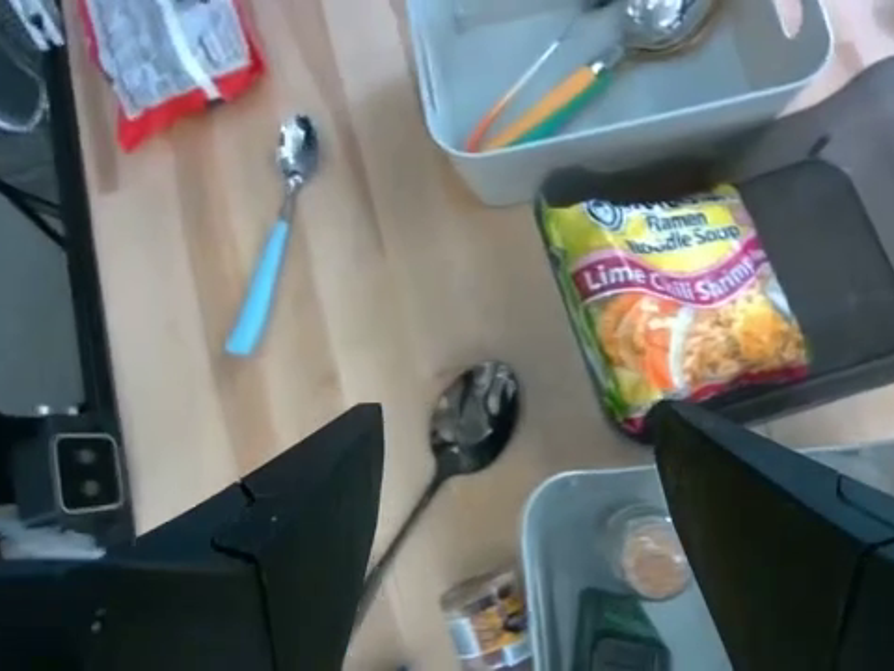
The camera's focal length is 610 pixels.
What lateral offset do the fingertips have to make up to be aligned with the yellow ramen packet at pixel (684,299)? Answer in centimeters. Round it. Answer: 8 centimeters right or so.
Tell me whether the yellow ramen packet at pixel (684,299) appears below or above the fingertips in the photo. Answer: In the photo, the yellow ramen packet at pixel (684,299) is above the fingertips.
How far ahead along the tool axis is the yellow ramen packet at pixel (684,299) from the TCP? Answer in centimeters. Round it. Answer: Around 16 centimeters to go.
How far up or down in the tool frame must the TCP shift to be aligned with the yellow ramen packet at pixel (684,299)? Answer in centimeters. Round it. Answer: The gripper should go 3 centimeters down.
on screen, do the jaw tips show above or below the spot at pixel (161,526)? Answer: The jaw tips appear above the spot at pixel (161,526) in the shot.
